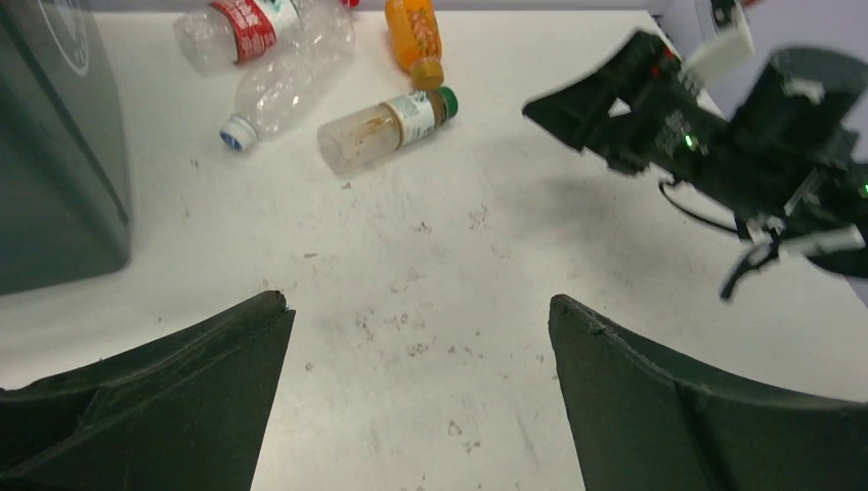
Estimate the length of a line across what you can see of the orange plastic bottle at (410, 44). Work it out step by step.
True size: about 5.9 cm
Edges: (393, 48), (439, 39)
Apparent size = sqrt((439 - 393)^2 + (48 - 39)^2) = 47 px
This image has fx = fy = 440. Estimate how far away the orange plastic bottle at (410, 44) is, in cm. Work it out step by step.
Distance from the camera = focal length * true size / apparent size = 440 * 5.9 / 47 = 55.2 cm
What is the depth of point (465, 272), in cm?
47.6
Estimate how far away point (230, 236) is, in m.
0.428
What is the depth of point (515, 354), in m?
0.449
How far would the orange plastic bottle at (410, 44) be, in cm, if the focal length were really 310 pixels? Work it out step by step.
Distance from the camera = focal length * true size / apparent size = 310 * 5.9 / 47 = 38.9 cm
